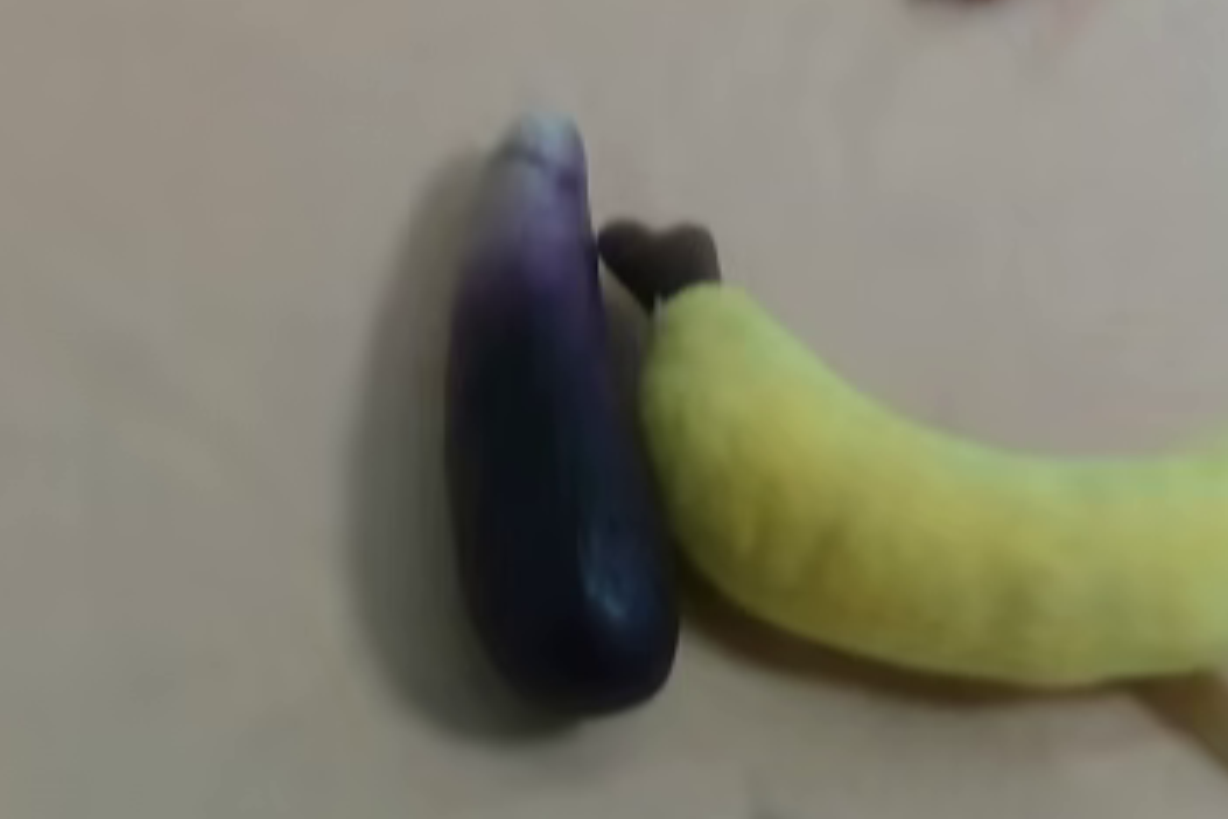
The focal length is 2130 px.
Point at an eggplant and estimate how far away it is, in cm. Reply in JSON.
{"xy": [554, 495], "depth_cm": 42.3}
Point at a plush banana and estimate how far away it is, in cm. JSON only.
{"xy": [872, 533], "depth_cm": 42.3}
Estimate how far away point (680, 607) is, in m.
0.46
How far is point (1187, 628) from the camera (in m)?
0.43
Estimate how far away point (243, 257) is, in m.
0.49
